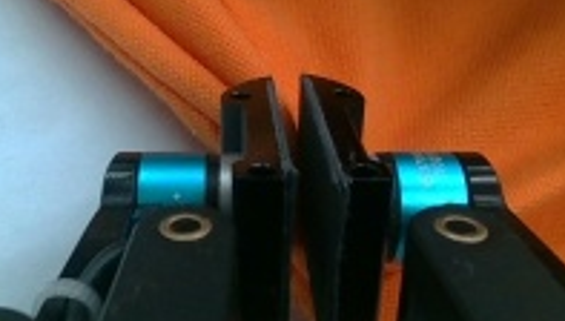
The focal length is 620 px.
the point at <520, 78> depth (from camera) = 5 in
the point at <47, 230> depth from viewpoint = 4 in
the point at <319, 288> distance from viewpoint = 4 in
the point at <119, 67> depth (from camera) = 5 in
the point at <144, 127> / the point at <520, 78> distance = 3 in
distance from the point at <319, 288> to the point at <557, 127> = 3 in
